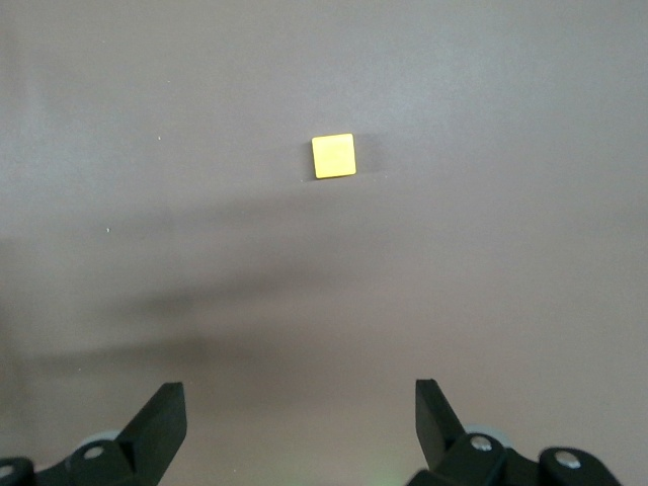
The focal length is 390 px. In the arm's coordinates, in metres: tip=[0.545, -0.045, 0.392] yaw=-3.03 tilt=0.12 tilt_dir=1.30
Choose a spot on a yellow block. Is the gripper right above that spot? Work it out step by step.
Yellow block: pixel (334, 152)
Spot straight below the gripper: (328, 223)
Offset right in the image ~ 0.010 m
Offset up in the image ~ 0.096 m
Image right, in the arm's axes = (cos(yaw), sin(yaw)) = (cos(-3.03), sin(-3.03)) = (-0.994, -0.111)
Image up, in the arm's axes = (-sin(yaw), cos(yaw)) = (0.111, -0.994)
Move = offset right * image right + offset up * image up = 0.010 * (-0.994, -0.111) + 0.096 * (0.111, -0.994) = (0.001, -0.097) m
Target = tip + move = (0.545, -0.045) + (0.001, -0.097) = (0.546, -0.142) m
Distance to move = sqrt(0.001**2 + (-0.097)**2) = 0.097 m
Lined up (within 0.02 m)? 0.097 >= 0.02, so no
